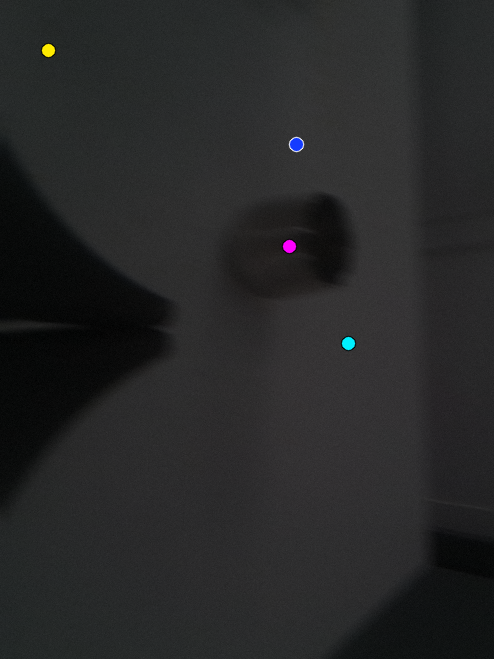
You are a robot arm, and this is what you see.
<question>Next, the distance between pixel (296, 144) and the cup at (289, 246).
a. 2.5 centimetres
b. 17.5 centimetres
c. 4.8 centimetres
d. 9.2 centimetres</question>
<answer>b</answer>
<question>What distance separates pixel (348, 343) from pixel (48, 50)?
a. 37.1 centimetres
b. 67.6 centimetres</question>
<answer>a</answer>
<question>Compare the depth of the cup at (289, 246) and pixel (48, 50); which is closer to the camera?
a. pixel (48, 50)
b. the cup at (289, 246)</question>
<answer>a</answer>
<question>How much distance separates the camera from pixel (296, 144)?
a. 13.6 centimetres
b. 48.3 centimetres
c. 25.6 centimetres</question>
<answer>b</answer>
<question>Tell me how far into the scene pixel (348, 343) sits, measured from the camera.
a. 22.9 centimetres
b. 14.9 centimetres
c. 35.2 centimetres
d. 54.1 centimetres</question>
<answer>d</answer>
